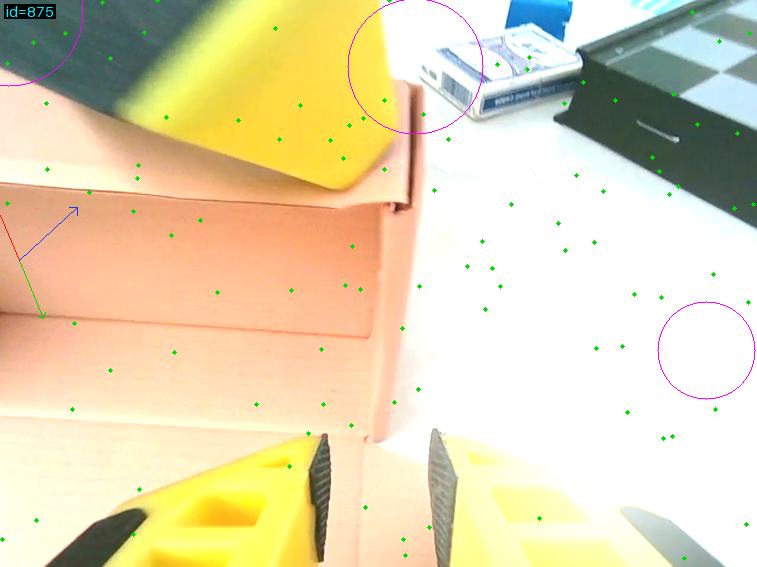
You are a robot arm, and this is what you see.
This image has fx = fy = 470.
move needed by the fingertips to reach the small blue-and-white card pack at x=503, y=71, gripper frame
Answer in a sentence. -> Go 7.5 centimeters to the right, 6.5 centimeters up and 23.7 centimeters forward.
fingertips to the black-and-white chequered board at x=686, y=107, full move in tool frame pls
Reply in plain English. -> Approximately 14.4 centimeters to the right, 5.2 centimeters up and 16.2 centimeters forward.
